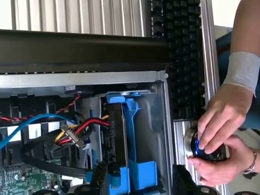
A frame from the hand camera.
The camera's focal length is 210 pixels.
Q1. Depth of the surface at <233, 115> minus depth of the disk at <116, 138>? (Unit: cm)
A1. 15.1 cm.

Q2. Estimate depth: the surface at <69, 40>. (Unit: cm)
A2. 18.2 cm.

Q3. Can you tell if the surface at <31, 177> is closer to the camera than the surface at <162, 100>? (Y/N)
A3. N.

Q4. Looking at this photo, is the surface at <193, 84> or the surface at <49, 175> farther from where the picture was taken?
A4. The surface at <193, 84>.

